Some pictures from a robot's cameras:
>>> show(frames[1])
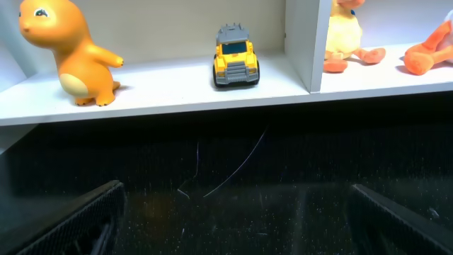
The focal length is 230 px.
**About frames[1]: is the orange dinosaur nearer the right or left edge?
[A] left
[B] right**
B

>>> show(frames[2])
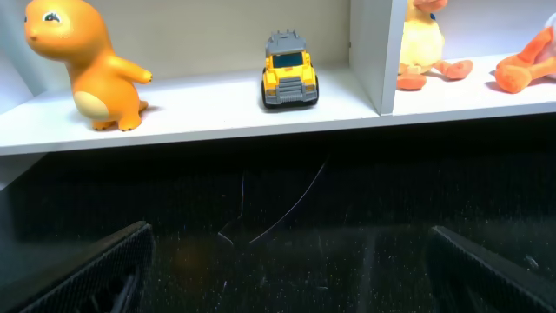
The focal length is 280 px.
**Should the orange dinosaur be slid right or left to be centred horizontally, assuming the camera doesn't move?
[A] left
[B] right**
A

